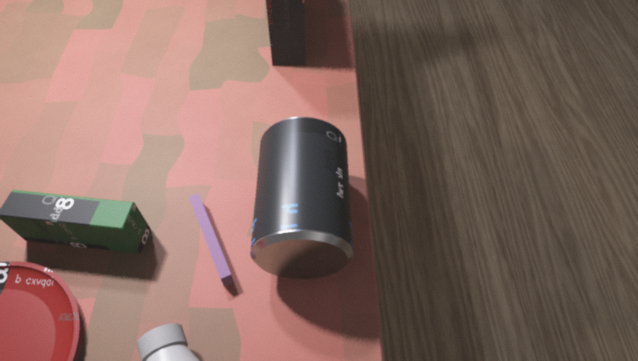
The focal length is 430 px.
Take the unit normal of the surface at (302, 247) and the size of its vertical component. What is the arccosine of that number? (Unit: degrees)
90
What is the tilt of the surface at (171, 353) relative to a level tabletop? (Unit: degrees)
32
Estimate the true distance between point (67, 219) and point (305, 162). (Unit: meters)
0.18
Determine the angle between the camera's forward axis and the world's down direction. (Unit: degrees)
35
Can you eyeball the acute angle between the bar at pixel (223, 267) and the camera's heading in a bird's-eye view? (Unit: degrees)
27
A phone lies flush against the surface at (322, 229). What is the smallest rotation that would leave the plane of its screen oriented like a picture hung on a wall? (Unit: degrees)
68
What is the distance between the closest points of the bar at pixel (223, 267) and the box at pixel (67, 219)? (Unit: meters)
0.04
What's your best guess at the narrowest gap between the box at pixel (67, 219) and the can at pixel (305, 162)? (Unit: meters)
0.09
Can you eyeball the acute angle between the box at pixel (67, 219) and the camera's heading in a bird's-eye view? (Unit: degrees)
84
